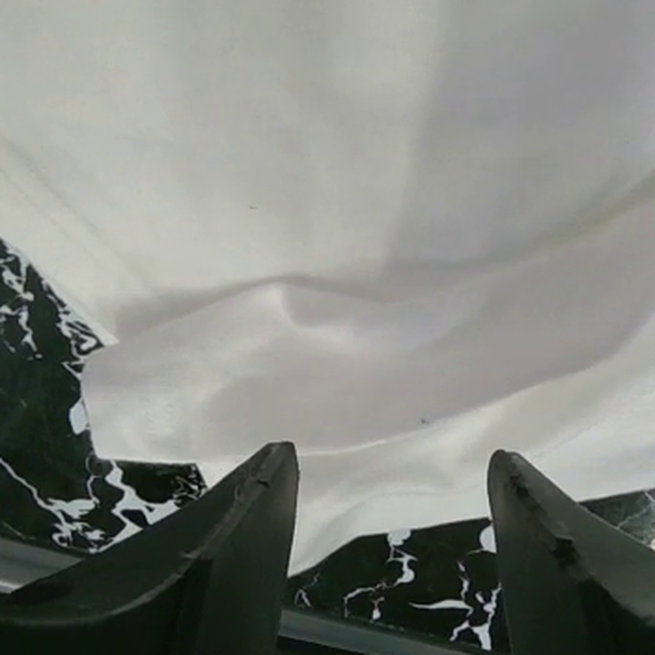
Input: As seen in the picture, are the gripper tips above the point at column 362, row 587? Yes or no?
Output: yes
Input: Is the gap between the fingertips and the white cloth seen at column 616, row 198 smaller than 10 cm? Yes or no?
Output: yes
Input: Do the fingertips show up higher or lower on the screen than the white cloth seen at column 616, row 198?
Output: lower
